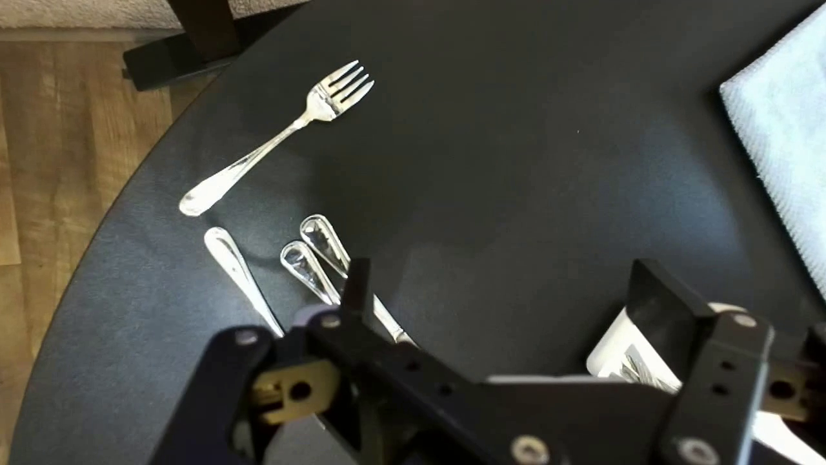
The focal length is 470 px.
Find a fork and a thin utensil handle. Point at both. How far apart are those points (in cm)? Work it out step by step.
Fork: at (337, 92), depth ≈ 36.6 cm
Thin utensil handle: at (204, 194), depth ≈ 34.7 cm
Difference across the image ≈ 12.3 cm
Depth difference = 36.6 − 34.7 = 1.9 cm
Distance = √(difference across the image² + depth difference²) = √(12.3² + 1.9²) = 12.4 cm
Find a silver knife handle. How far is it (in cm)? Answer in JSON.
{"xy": [299, 260], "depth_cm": 36.5}
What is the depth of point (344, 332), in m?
0.111
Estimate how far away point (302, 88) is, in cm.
36.1
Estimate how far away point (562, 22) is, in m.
0.412
